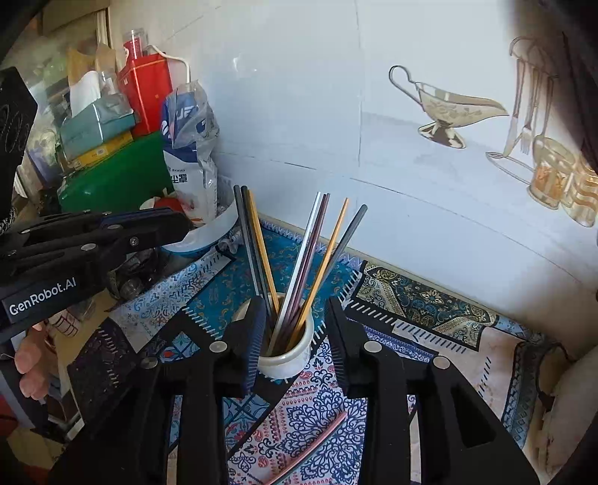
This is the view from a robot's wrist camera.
Operator: what depth is the cup @ 286,360 at
Robot: 215mm.
Operator: What depth does the camera see point 372,186 at?
Robot: 290mm.
Operator: Give me the range from the camera to the chopsticks @ 299,269.
Robot: 249mm.
Operator: For this image, determine the depth of point 223,194.
Robot: 432mm.
Operator: If I drew a straight line from point 457,110 to the chopsticks @ 299,269, how long would it be?
Robot: 248mm.
Operator: Hey, which is nearer the camera, point 129,142 or point 457,110?
Robot: Point 457,110.
